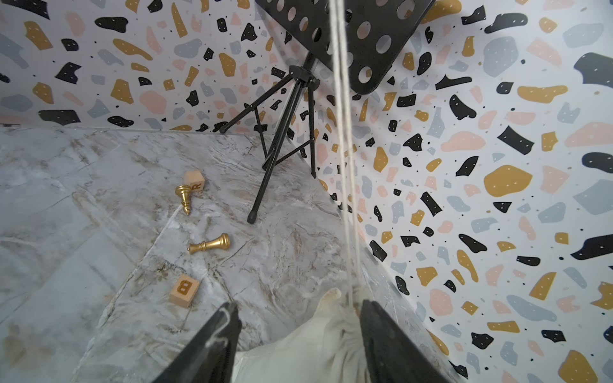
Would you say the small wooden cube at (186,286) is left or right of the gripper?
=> left
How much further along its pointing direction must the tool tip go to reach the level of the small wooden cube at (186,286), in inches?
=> 6.3
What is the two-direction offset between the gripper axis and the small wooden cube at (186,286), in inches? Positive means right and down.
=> (-6.8, 6.8)
